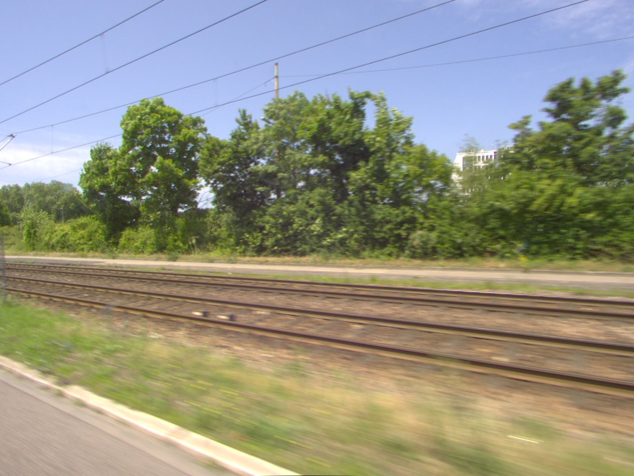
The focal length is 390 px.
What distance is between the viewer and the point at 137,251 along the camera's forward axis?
30491 millimetres

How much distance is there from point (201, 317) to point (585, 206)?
1427 cm

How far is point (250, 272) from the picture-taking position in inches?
638

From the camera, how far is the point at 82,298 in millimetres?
10462

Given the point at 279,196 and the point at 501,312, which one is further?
the point at 279,196

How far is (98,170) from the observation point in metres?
32.6

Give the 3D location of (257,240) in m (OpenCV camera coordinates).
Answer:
(-3.57, 0.18, 23.23)

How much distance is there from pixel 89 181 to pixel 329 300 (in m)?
31.1

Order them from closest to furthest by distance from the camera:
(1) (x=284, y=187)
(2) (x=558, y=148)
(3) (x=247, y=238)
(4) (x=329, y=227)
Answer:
(2) (x=558, y=148) → (4) (x=329, y=227) → (1) (x=284, y=187) → (3) (x=247, y=238)

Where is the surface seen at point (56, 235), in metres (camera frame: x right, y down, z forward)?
(-26.61, -0.22, 39.10)

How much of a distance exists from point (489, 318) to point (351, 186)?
13.1 meters

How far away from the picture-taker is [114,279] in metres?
14.4

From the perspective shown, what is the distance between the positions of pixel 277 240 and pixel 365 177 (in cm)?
666

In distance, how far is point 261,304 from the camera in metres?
8.02

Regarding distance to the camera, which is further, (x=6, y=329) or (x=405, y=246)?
(x=405, y=246)

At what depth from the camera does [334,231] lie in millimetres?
20228

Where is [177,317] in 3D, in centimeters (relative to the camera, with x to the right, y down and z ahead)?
(-265, 144, 727)

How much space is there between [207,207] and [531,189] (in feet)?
77.3

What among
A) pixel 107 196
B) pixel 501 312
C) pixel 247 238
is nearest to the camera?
pixel 501 312

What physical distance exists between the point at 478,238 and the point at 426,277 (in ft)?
16.3

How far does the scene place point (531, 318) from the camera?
22.7 ft

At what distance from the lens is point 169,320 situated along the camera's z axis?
284 inches

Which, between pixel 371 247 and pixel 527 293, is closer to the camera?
pixel 527 293
